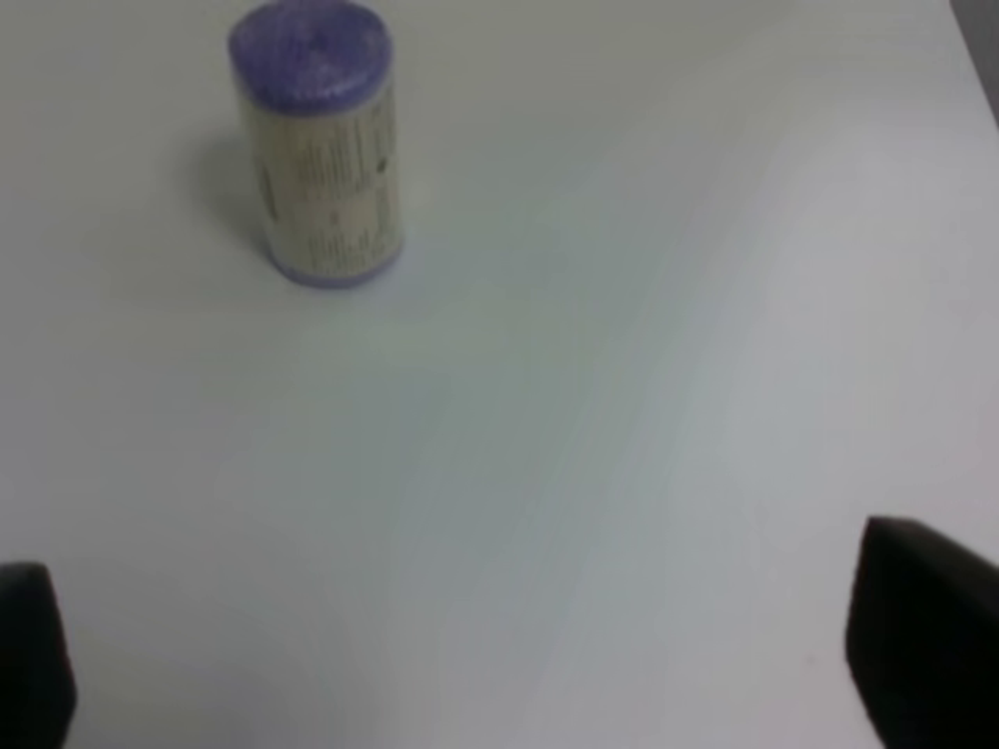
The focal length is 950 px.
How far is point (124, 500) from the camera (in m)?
0.391
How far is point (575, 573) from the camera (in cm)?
38.3
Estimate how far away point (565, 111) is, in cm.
52.9
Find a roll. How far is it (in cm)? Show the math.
Position in the image: (320, 144)
Opposite edges: (250, 146), (395, 139)
Apparent size = sqrt((395 - 250)^2 + (146 - 139)^2) = 145 px
Real size ≈ 5.8 cm
Depth = focal length * real size / apparent size = 950 * 5.8 / 145 = 38.0 cm
